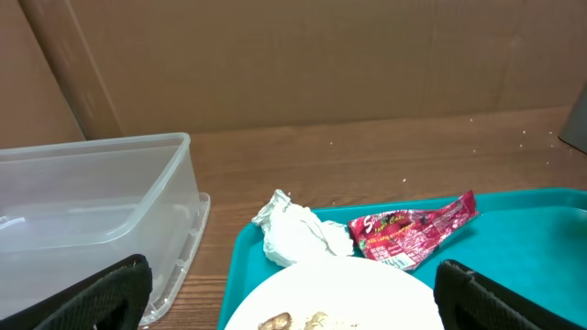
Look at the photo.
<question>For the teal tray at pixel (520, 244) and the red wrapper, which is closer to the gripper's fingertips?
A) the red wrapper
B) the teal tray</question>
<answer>A)</answer>
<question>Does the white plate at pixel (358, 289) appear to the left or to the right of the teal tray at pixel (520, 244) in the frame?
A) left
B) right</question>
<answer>A)</answer>
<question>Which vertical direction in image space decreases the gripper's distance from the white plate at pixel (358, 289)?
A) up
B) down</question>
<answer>B)</answer>
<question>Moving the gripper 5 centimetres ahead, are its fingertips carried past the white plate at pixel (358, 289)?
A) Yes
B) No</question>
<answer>B)</answer>
